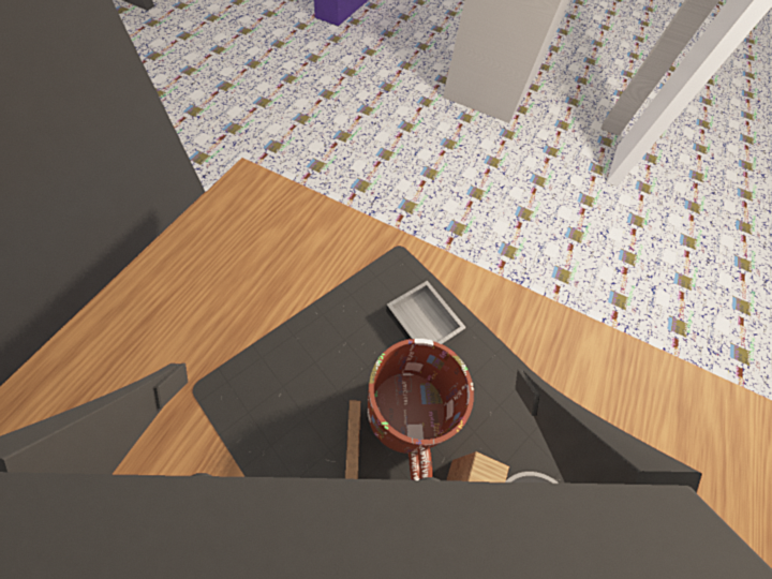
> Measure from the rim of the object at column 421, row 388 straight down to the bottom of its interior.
Around 9 cm
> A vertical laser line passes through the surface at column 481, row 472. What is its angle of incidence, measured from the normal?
Around 0 deg
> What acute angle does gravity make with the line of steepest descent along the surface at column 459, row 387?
Around 0 deg
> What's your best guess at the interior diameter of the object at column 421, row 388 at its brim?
Around 8 cm
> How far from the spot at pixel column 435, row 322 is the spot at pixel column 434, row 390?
Around 8 cm
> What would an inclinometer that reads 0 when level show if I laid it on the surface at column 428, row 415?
Around 0 deg
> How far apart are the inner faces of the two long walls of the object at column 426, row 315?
Around 5 cm
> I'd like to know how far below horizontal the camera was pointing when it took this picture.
Around 61 deg
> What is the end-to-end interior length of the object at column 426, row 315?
Around 6 cm
